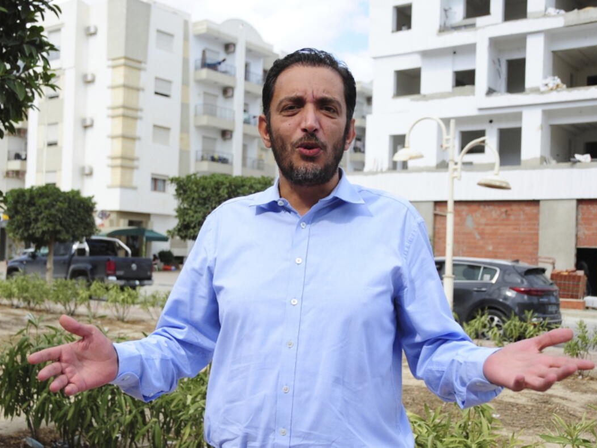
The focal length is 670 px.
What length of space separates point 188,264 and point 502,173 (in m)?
25.0

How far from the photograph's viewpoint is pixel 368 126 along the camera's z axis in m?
30.1

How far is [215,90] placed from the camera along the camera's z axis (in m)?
46.8

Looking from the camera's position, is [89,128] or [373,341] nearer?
[373,341]

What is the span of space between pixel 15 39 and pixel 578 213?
75.7ft

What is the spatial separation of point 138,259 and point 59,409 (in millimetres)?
15321

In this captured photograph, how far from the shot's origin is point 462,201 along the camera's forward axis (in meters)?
26.9

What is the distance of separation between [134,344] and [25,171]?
48102 mm

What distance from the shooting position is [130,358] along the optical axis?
81.7 inches

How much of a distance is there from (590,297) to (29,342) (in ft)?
68.8

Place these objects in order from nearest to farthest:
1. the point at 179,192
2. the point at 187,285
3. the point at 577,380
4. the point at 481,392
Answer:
the point at 481,392 < the point at 187,285 < the point at 577,380 < the point at 179,192

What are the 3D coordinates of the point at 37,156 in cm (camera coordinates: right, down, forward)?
(-1718, -444, 4417)

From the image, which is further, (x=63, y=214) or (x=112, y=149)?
(x=112, y=149)

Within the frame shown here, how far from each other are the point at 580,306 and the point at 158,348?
21764 millimetres

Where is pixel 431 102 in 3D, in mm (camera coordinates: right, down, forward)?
(5619, -5117, 28351)

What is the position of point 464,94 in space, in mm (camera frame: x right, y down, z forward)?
(6824, -5293, 27524)

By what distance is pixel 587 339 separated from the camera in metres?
8.42

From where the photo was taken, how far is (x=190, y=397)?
405 cm

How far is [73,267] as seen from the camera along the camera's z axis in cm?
1927

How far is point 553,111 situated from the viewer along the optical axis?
26.0m

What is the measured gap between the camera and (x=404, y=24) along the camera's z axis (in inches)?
1210

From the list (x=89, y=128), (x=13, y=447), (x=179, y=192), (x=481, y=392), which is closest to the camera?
(x=481, y=392)

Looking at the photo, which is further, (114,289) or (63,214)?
(63,214)
